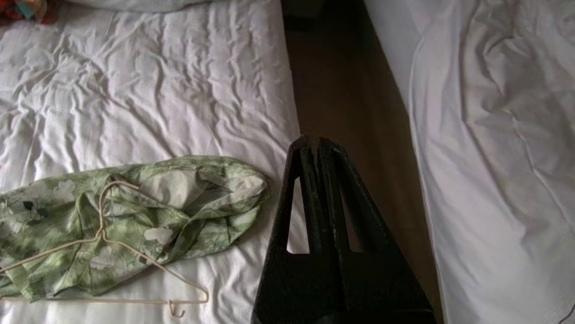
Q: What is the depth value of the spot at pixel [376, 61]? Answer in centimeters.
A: About 177.6 cm.
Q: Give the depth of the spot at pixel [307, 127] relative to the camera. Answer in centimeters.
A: 174.2 cm.
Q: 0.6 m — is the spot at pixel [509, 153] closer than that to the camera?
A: No.
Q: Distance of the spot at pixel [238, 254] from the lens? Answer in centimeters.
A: 69.6 cm from the camera.
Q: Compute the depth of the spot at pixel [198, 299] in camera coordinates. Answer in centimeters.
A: Maybe 64.1 cm.
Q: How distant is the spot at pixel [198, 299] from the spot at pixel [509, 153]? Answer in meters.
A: ~0.940 m
